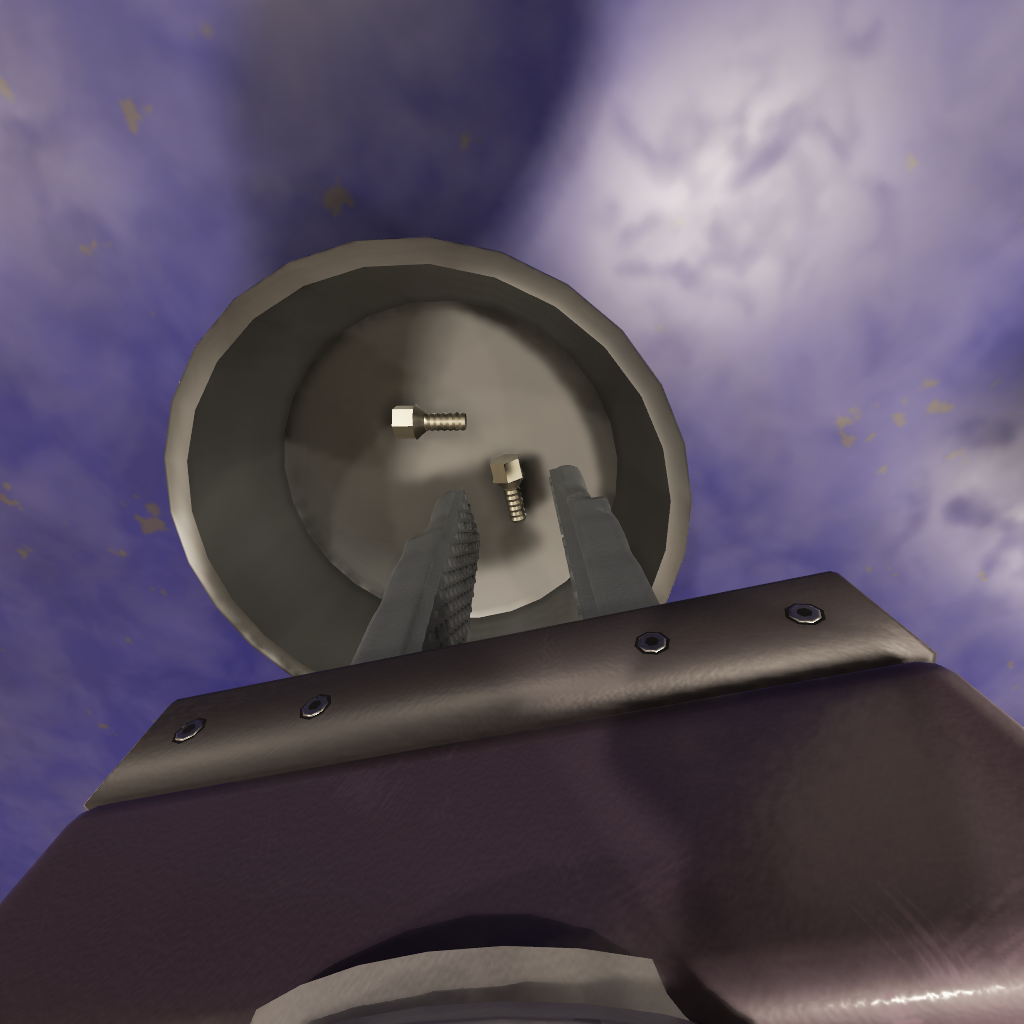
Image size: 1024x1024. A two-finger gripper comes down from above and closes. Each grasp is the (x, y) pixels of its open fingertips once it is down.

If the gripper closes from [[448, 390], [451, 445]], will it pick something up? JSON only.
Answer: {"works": true}

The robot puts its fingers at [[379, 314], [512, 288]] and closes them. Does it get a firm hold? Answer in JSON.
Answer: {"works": false, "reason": "misses"}

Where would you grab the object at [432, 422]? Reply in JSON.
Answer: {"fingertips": [[431, 376], [438, 454]]}

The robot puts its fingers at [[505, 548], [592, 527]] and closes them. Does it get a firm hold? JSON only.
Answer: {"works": false, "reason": "misses"}

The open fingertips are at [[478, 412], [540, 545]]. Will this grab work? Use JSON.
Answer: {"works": false, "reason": "blocked"}

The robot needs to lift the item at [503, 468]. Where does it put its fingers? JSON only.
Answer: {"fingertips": [[479, 492], [550, 471]]}

